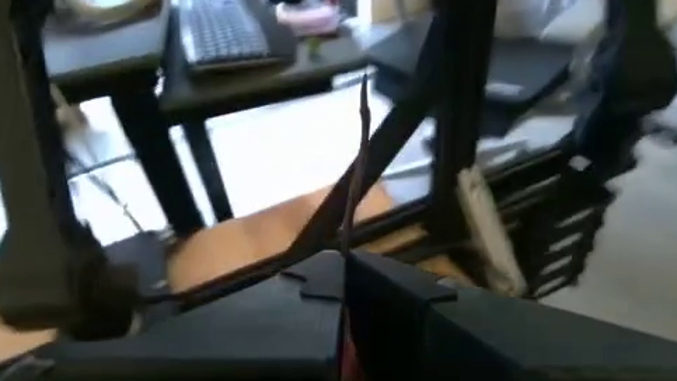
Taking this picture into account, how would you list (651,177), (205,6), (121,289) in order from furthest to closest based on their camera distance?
(651,177) > (205,6) > (121,289)

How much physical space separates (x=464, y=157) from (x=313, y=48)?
52.5 centimetres

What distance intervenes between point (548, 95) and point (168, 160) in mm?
998

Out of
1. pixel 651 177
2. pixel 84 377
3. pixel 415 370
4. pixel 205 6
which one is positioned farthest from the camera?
pixel 651 177

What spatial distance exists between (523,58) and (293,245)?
1.174 metres

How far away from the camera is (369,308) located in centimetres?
8.7

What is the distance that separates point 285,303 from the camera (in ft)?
0.214

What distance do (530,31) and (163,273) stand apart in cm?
131.2

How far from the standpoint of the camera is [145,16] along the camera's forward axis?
33.63 inches

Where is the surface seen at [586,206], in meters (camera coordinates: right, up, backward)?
(0.295, -0.019, -0.562)

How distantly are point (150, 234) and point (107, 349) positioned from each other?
551mm

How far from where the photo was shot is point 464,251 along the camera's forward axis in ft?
1.653

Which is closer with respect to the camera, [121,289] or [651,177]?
[121,289]

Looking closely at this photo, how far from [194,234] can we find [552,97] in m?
1.073

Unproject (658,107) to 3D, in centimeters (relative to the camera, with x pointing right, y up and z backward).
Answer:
(34.3, 9.0, -51.1)

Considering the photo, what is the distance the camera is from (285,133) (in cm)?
200.6

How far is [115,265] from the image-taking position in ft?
1.293

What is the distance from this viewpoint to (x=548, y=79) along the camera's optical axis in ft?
4.068

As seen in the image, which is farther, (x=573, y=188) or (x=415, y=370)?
(x=573, y=188)

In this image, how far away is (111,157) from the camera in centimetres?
204.4

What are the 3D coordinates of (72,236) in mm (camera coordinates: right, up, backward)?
(-215, -37, -350)

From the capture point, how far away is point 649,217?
60.75 inches

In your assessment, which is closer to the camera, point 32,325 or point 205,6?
point 32,325
